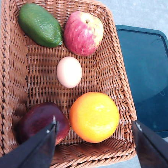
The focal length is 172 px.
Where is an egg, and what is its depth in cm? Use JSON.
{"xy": [69, 71], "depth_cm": 28.2}
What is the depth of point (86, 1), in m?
0.339
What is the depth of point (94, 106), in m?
0.253
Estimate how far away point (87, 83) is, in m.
0.333
